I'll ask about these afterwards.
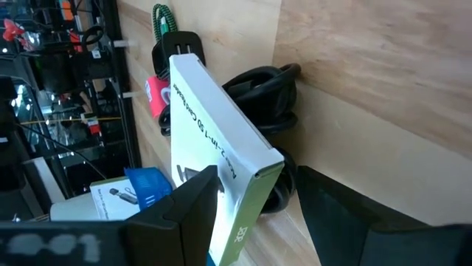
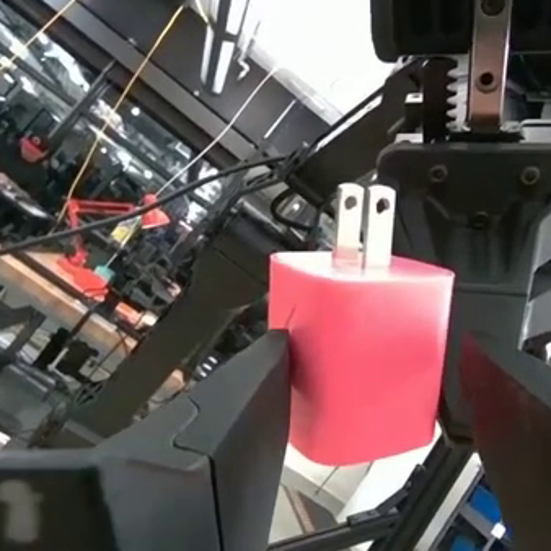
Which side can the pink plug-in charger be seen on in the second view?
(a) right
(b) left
(a) right
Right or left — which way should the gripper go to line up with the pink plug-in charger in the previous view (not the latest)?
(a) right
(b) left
(b) left
